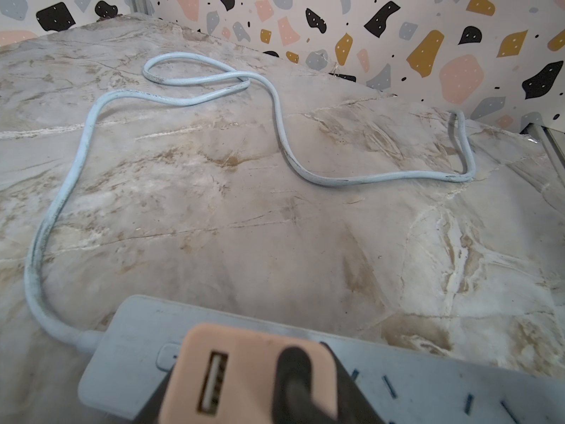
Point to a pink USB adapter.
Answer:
[239,352]

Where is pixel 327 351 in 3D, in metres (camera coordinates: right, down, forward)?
(0.011, 0.034, 0.061)

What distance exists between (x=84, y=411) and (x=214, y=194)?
0.472 ft

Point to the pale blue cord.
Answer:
(58, 203)

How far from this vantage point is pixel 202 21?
0.47 metres

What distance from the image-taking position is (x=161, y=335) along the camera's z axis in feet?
0.30

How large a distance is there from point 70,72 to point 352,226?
370 mm

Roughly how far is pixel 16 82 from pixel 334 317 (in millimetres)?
401

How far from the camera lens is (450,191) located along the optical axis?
260 mm

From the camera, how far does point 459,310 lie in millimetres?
176

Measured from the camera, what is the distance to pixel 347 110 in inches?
13.08

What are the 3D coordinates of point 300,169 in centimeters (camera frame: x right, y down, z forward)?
(1.5, -3.7, 22.9)

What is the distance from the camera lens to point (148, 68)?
306 millimetres

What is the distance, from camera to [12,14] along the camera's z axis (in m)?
0.32

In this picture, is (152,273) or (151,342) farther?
(152,273)

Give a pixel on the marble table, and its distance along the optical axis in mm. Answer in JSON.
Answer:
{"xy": [217, 239], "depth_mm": 169}

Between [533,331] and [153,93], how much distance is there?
15.72 inches

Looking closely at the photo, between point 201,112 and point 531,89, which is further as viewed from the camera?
point 531,89

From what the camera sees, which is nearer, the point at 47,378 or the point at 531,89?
the point at 47,378

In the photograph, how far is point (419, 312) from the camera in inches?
6.59
